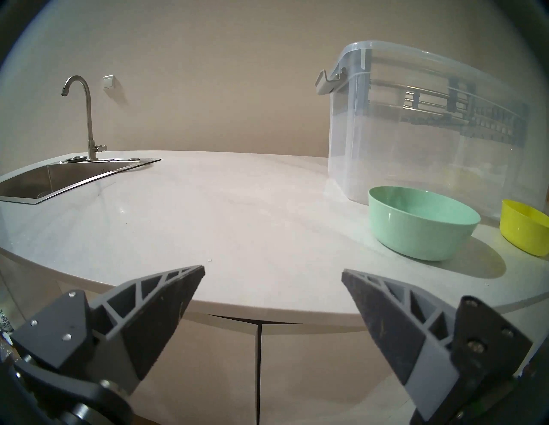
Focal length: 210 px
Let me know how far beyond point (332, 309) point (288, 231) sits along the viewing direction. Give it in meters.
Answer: 0.103m
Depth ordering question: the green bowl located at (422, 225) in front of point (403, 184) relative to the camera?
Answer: yes
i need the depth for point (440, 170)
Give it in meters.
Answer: 0.296m
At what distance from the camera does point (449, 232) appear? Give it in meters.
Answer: 0.158m
